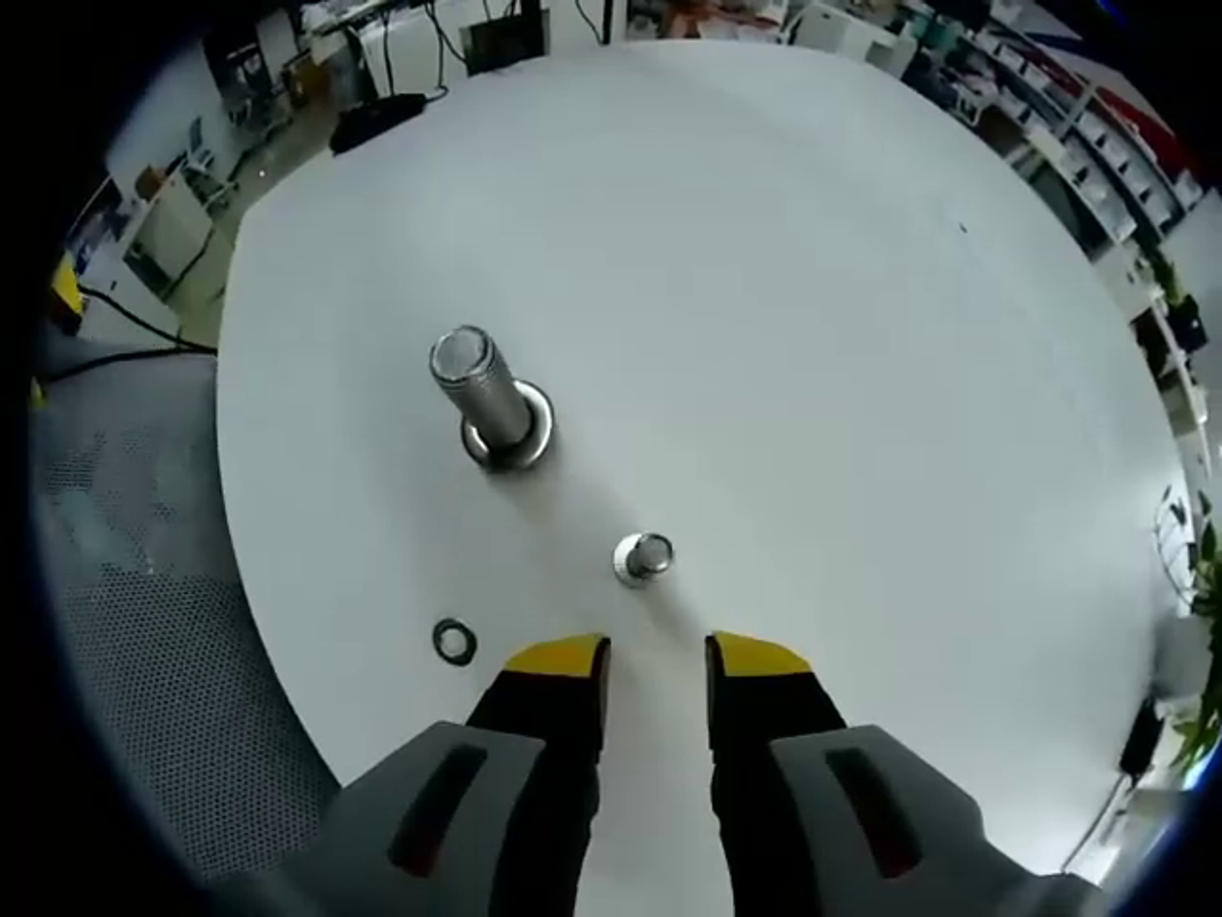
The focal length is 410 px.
1. To put the flat dark washer at (453, 640) on the opposite side of the small metal stud at (642, 558) in the camera's view, should it be moved left or right?
A. left
B. right
B
2. To have a horizontal scan of the image reach the small metal stud at (642, 558) before the flat dark washer at (453, 640), should it begin at the right or left edge?
A. left
B. right
B
